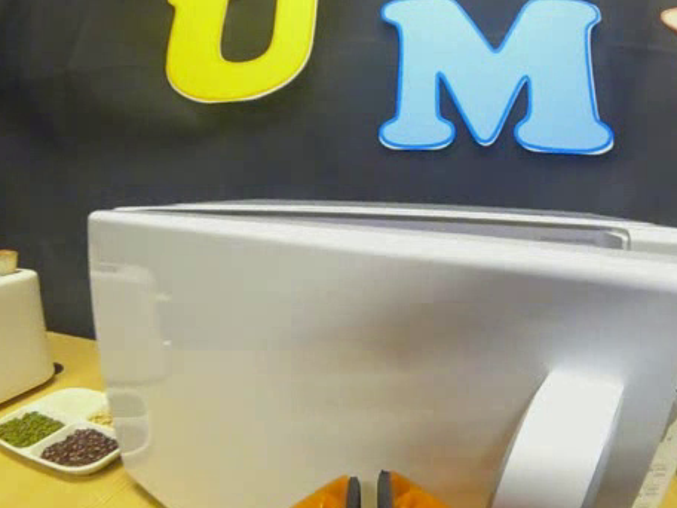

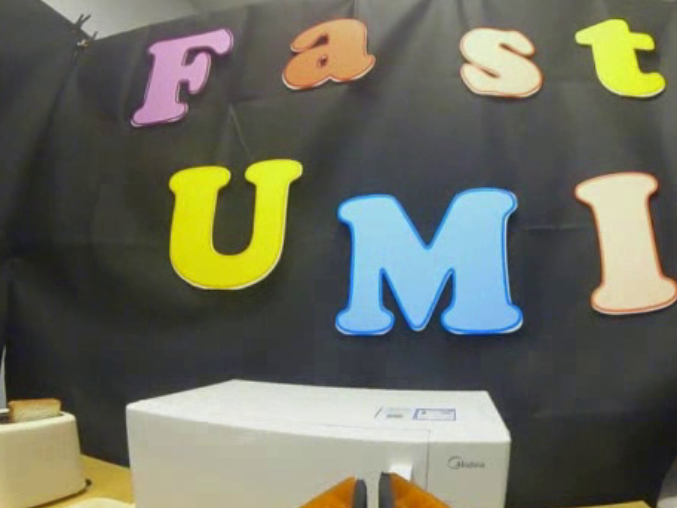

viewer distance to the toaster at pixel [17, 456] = 22 in
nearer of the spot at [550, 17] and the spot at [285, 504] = the spot at [285, 504]
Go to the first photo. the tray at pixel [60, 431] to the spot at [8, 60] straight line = 36 in
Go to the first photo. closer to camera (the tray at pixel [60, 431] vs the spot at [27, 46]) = the tray at pixel [60, 431]
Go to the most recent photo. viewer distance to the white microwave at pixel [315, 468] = 16 in
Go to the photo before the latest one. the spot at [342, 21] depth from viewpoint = 28 in
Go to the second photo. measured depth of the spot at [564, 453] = 27 in
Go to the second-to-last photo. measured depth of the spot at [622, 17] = 23 in
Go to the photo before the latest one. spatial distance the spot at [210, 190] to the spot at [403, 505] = 28 in
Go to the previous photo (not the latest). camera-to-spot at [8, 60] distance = 31 in
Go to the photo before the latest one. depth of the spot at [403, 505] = 5 in
